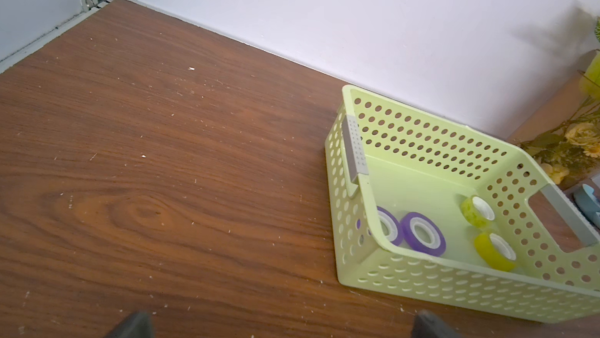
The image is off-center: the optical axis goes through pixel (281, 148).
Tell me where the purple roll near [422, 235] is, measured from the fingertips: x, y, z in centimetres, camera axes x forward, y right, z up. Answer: 21.2, 16.5, -2.4
